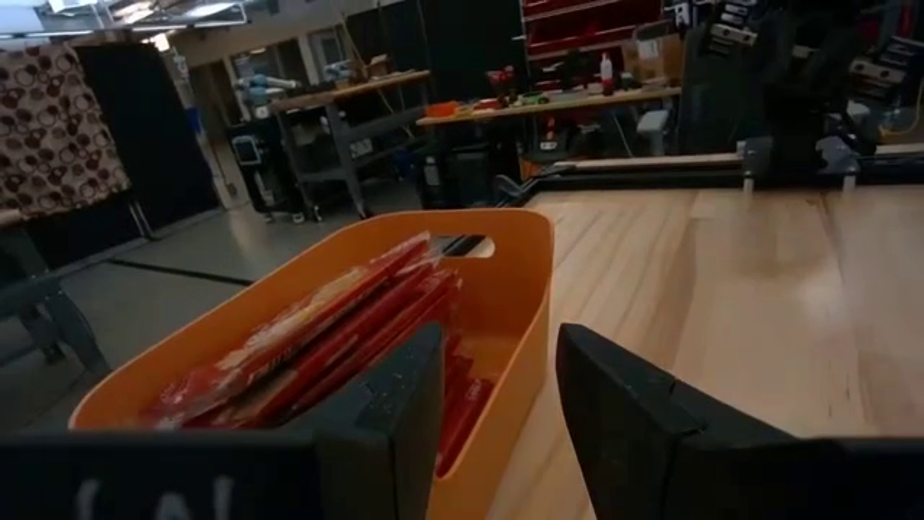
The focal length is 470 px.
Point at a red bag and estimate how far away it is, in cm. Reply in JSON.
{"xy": [223, 377], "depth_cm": 21.7}
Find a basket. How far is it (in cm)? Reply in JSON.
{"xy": [501, 318], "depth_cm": 40.9}
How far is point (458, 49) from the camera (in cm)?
332.7
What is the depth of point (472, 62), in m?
3.31
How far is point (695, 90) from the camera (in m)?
1.73
